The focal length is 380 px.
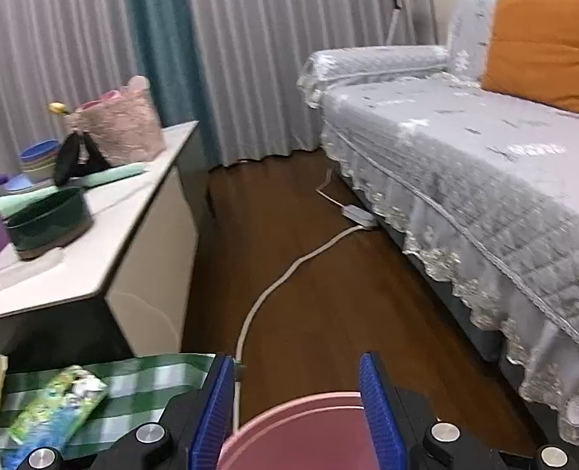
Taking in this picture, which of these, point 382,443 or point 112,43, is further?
point 112,43

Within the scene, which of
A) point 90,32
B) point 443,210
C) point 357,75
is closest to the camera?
point 443,210

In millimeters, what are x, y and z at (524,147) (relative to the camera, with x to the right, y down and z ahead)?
(388, -156, 527)

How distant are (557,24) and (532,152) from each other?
2.295ft

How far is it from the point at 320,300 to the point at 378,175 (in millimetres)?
375

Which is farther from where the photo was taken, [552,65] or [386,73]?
[386,73]

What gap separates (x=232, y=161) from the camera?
2.21m

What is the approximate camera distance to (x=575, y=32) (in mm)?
726

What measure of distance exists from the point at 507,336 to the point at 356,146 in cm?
79.5

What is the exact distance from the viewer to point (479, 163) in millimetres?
523

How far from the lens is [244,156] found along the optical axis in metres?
2.21

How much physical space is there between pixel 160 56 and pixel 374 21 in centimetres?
121.5

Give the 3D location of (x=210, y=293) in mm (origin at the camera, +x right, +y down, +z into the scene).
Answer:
(-225, 164, 1045)

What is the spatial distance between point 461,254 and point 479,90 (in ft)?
2.91

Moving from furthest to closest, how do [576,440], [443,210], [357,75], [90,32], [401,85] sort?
[90,32] > [357,75] > [401,85] > [443,210] > [576,440]

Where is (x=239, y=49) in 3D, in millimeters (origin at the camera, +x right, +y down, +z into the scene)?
(-277, -1049, 1921)

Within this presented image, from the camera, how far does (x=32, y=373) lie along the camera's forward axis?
38.0 cm

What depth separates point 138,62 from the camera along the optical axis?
1.82 m

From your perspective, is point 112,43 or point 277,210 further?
point 112,43

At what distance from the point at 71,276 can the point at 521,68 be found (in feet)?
4.18

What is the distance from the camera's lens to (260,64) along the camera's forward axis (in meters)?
1.97

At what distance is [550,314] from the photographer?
38.3 cm

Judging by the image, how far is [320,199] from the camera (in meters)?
1.53
